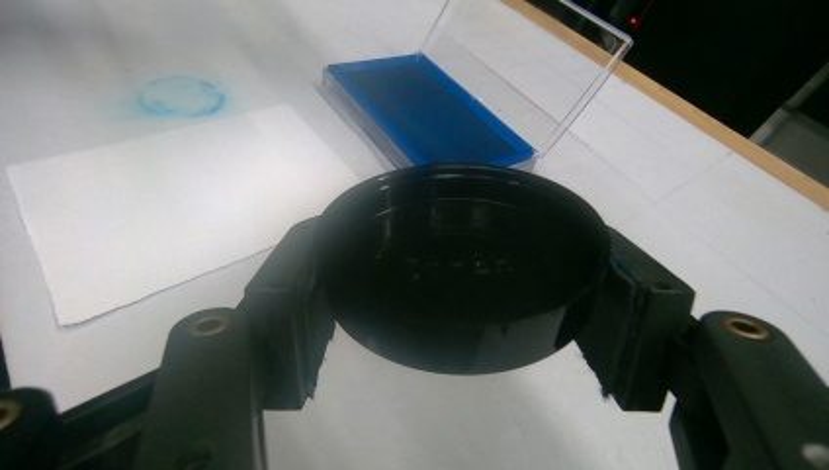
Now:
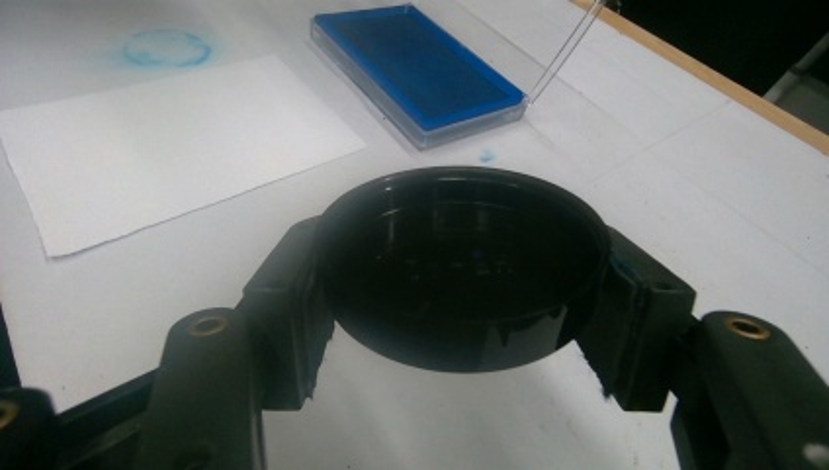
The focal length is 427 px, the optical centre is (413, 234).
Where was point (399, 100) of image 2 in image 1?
[412, 157]
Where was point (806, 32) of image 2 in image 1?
[796, 71]
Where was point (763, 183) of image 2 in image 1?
[767, 240]
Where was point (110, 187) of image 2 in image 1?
[123, 247]
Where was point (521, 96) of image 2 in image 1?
[531, 152]
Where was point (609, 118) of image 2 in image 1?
[615, 172]
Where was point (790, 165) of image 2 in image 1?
[792, 222]
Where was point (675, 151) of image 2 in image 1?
[680, 207]
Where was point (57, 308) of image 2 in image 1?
[67, 382]
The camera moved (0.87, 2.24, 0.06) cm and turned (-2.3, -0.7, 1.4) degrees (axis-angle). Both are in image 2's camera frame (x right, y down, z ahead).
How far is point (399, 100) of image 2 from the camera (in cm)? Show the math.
Match in image 1: (412, 157)
Lens distortion: small
Without the rotation = (412, 157) rotated by (2.3, 0.7, -1.4) degrees = (415, 139)
Shift in y = 139 - 100 = 39 px
Pixels from centre = 139 - 234 = -95 px
Depth = (focal length · move down - pixels from centre · move ahead) / shift = (427 · 2.24 - (-95) · 0.06) / 39 = (956.48 - (-5.7)) / 39 = 962.18 / 39 = 24.7 cm
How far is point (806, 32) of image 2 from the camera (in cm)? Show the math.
Match in image 1: (796, 71)
Lens distortion: small
Without the rotation = (796, 71) rotated by (2.3, 0.7, -1.4) degrees = (808, 39)
Shift in y = 39 - 32 = 7 px, too small to triangulate
Depth by eye ≈ 125.0 cm
